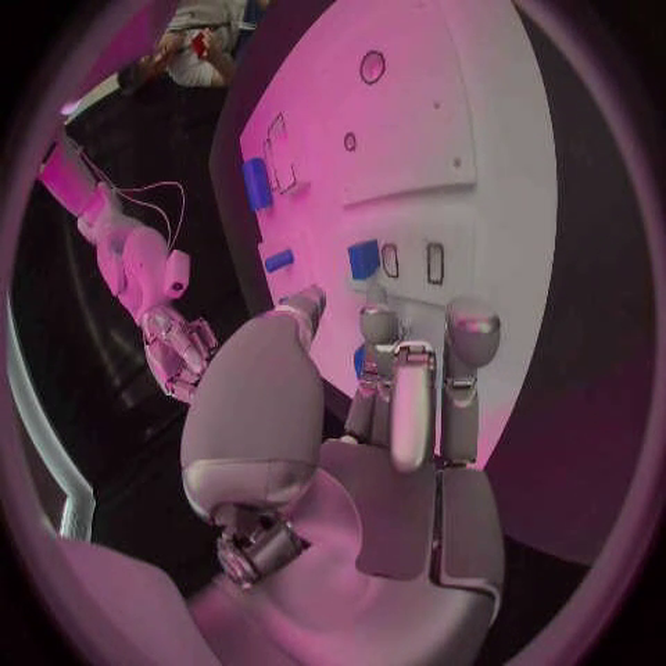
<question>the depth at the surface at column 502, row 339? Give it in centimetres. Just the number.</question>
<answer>10.4</answer>
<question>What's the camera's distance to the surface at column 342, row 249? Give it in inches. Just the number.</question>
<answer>7.3</answer>
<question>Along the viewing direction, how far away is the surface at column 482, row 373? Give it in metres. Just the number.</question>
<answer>0.132</answer>
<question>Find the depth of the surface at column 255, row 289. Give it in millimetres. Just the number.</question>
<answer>460</answer>
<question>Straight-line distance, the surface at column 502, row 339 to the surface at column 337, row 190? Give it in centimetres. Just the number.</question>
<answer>17.1</answer>
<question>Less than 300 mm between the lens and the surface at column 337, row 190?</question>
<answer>yep</answer>
